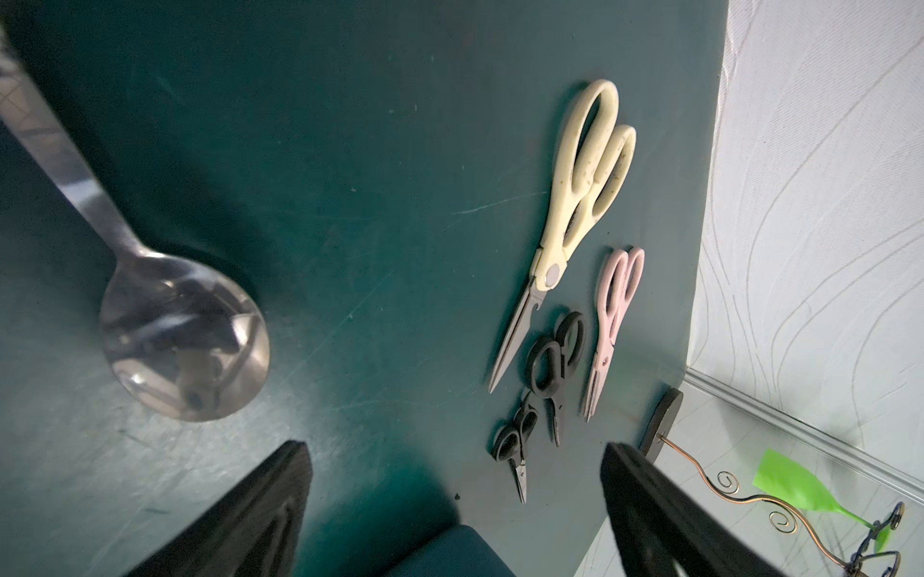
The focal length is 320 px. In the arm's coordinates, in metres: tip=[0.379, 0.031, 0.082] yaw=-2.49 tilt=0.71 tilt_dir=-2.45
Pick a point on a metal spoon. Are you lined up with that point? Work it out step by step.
Metal spoon: pixel (181, 323)
Spot straight below the gripper: (355, 349)
Gap right in the image ≈ -0.051 m
Gap up in the image ≈ 0.037 m
Image right, in the arm's axes = (cos(yaw), sin(yaw)) = (cos(-2.49), sin(-2.49)) = (-0.795, -0.606)
Image up, in the arm's axes = (-sin(yaw), cos(yaw)) = (0.606, -0.795)
Move = gap right · image right + gap up · image up = -0.051 · (-0.795, -0.606) + 0.037 · (0.606, -0.795) = (0.063, 0.001) m
Goal = tip + move = (0.379, 0.031) + (0.063, 0.001) = (0.442, 0.032) m
Distance to move = √(0.063² + 0.001²) = 0.063 m
Lined up (within 0.02 m)? 0.063 ≥ 0.02, so no
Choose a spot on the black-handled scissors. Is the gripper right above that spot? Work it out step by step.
Black-handled scissors: pixel (550, 349)
Spot straight below the gripper: (355, 349)
Gap right in the image ≈ 0.151 m
Gap up in the image ≈ -0.070 m
Image right, in the arm's axes = (cos(yaw), sin(yaw)) = (cos(-2.49), sin(-2.49)) = (-0.795, -0.606)
Image up, in the arm's axes = (-sin(yaw), cos(yaw)) = (0.606, -0.795)
Move = gap right · image right + gap up · image up = 0.151 · (-0.795, -0.606) + (-0.070) · (0.606, -0.795) = (-0.162, -0.036) m
Goal = tip + move = (0.379, 0.031) + (-0.162, -0.036) = (0.217, -0.005) m
Distance to move = √((-0.162)² + (-0.036)²) = 0.166 m
Lined up (within 0.02 m)? 0.166 ≥ 0.02, so no
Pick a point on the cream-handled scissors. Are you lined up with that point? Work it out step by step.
Cream-handled scissors: pixel (588, 177)
Spot straight below the gripper: (355, 349)
Gap right in the image ≈ 0.156 m
Gap up in the image ≈ 0.055 m
Image right, in the arm's axes = (cos(yaw), sin(yaw)) = (cos(-2.49), sin(-2.49)) = (-0.795, -0.606)
Image up, in the arm's axes = (-sin(yaw), cos(yaw)) = (0.606, -0.795)
Move = gap right · image right + gap up · image up = 0.156 · (-0.795, -0.606) + 0.055 · (0.606, -0.795) = (-0.091, -0.138) m
Goal = tip + move = (0.379, 0.031) + (-0.091, -0.138) = (0.288, -0.107) m
Distance to move = √((-0.091)² + (-0.138)²) = 0.165 m
Lined up (within 0.02 m)? 0.165 ≥ 0.02, so no
